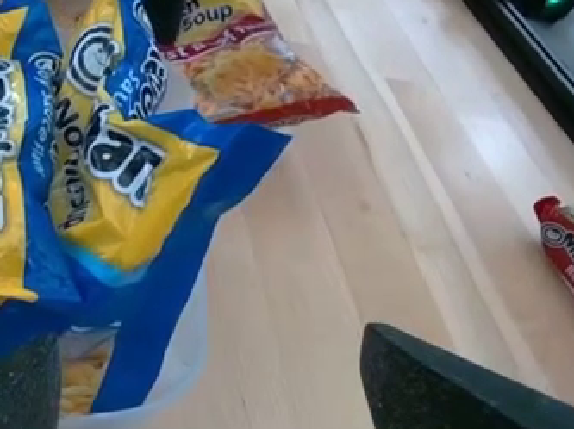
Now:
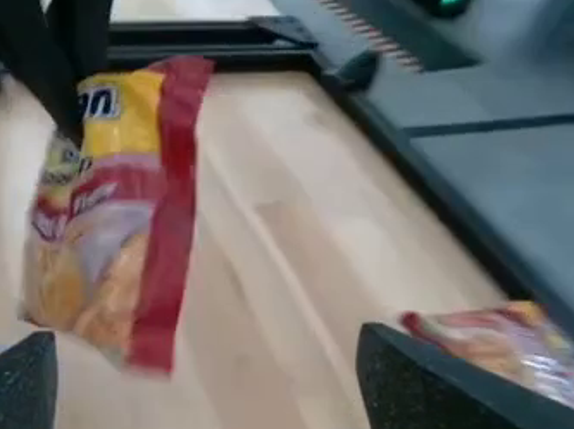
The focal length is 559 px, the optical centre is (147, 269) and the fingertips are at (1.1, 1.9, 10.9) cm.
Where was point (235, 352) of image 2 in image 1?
[360, 199]
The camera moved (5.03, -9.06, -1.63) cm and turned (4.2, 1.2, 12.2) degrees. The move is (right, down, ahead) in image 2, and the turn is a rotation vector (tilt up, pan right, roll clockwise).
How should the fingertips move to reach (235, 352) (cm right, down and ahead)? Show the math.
Same point in image 1: (360, 199)
Lens distortion: small
Corrected for the turn = (360, 199) rotated by (-4.2, -1.2, -12.2) degrees = (330, 199)
Parallax in y = 199 - 352 = -153 px
Pixels from centre = 199 - 269 = -70 px
Depth = (focal length · move down - pixels from centre · move ahead) / parallax = (559 · (-9.06) - (-70) · (-1.63)) / (-153) = (-5064.54 - 114.1) / (-153) = -5178.64 / (-153) = 33.8 cm
Right of the camera = (x - centre x) · depth / focal length = (235 - 147) · 33.8 / 559 = 5.3 cm
Down from the camera = (y - centre y) · depth / focal length = (352 - 269) · 33.8 / 559 = 5.0 cm
Offset = (right, down, depth) - fingertips = (5.3, 5.0, 33.8) - (1.1, 1.9, 10.9) = (4.2, 3.1, 22.9) cm
Between the fingers? no
